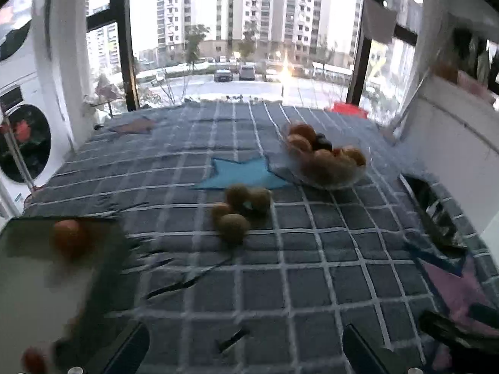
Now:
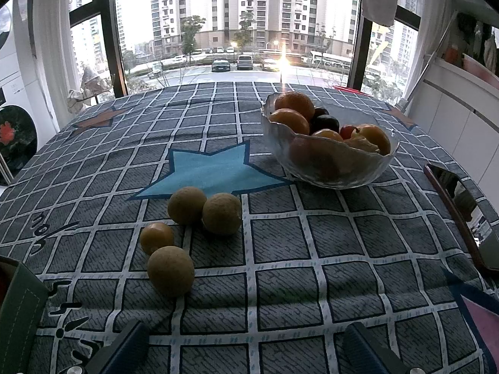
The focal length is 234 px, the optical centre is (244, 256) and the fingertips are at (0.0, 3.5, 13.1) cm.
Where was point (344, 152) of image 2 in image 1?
[333, 165]
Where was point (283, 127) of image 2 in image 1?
[296, 149]
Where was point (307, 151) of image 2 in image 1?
[310, 164]
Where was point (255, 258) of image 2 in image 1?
[279, 226]
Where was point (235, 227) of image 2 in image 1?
[266, 209]
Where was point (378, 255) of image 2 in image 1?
[355, 228]
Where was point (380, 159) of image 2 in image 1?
[357, 170]
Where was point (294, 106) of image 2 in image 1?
[302, 133]
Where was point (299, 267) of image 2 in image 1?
[305, 232]
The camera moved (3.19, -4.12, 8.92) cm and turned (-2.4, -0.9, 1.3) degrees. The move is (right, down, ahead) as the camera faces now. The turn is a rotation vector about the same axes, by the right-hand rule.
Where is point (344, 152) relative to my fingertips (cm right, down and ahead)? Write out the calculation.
Match in image 1: (333, 165)
Lens distortion: too large to triangulate
Depth ≈ 13.8 cm
Right of the camera ≈ 6.8 cm
Down from the camera ≈ -7.1 cm
From the fingertips = (right, down, depth) − fingertips = (6.8, -7.1, 13.8) − (0.0, 3.5, 13.1) = (6.8, -10.6, 0.7) cm
Would the fingertips close on that exact spot? no
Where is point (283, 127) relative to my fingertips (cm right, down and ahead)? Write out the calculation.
Match in image 1: (296, 149)
Lens distortion: too large to triangulate
Depth ≈ 14.9 cm
Right of the camera ≈ 2.8 cm
Down from the camera ≈ -9.3 cm
From the fingertips = (right, down, depth) − fingertips = (2.8, -9.3, 14.9) − (0.0, 3.5, 13.1) = (2.8, -12.8, 1.8) cm
Would the fingertips close on that exact spot? no
